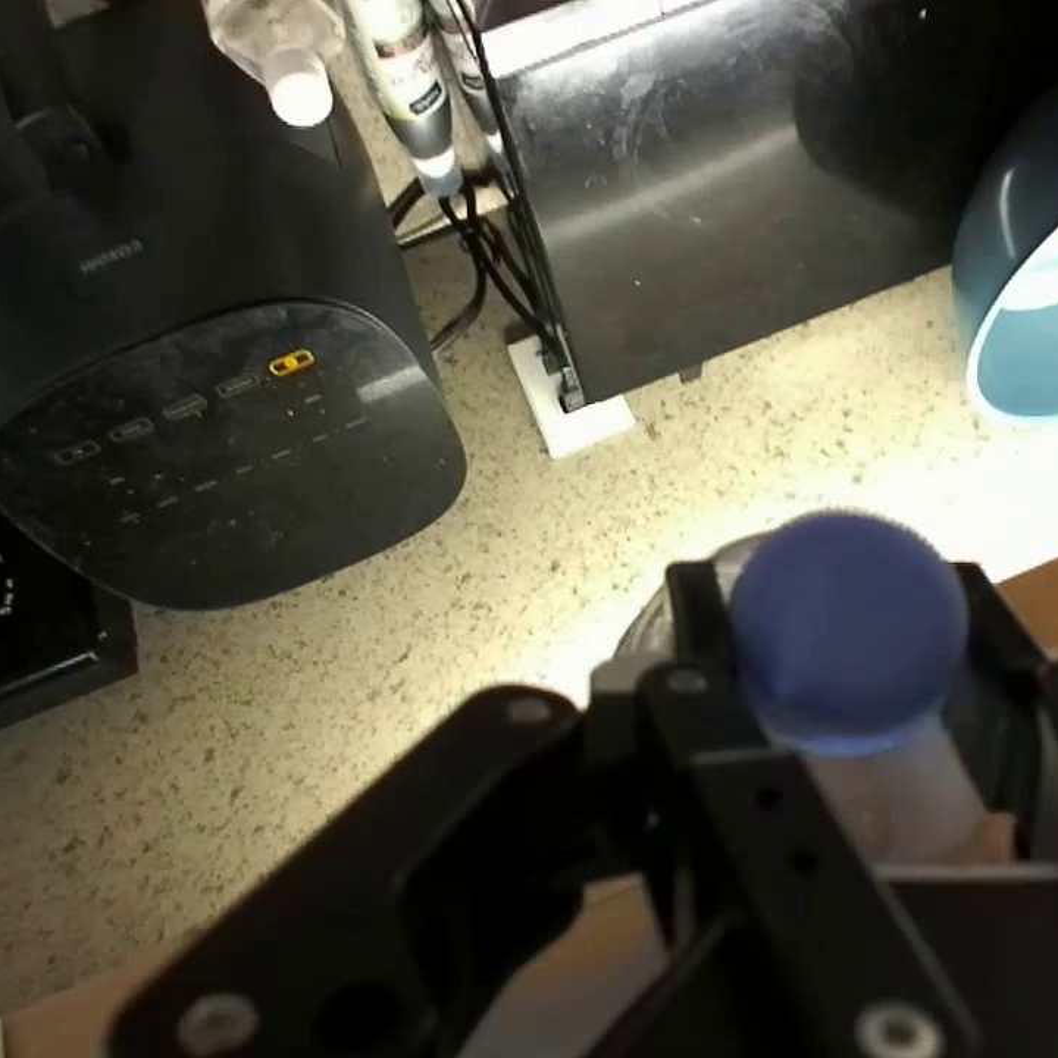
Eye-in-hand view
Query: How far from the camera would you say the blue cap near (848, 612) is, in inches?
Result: 5.6
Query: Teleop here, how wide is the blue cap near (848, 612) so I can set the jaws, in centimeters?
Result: 3.0
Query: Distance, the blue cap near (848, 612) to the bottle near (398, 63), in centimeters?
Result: 72.3
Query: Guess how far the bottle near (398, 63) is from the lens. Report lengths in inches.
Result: 29.6
